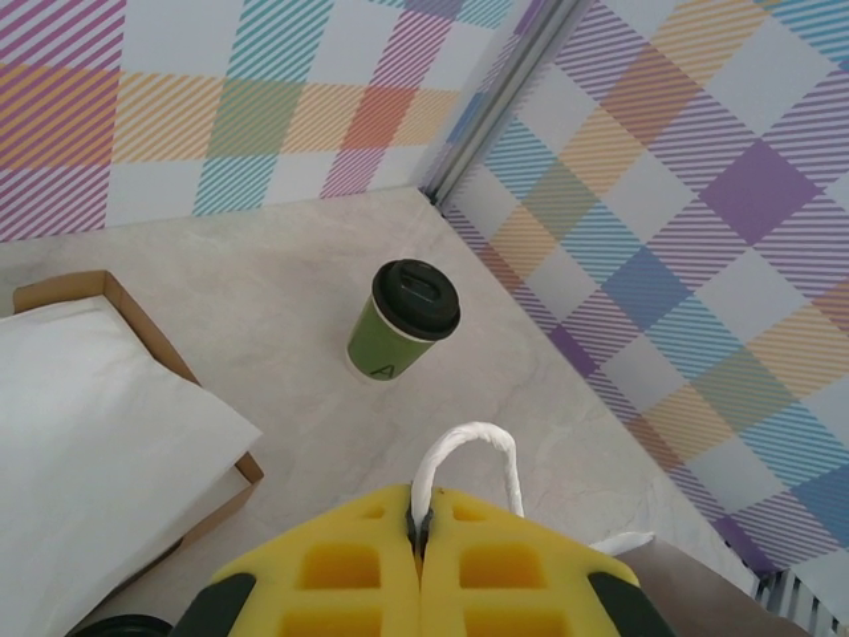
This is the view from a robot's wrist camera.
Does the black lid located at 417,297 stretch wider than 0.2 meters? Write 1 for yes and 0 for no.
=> 0
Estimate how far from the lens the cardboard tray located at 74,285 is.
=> 39 centimeters
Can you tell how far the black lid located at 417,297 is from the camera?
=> 46 centimeters
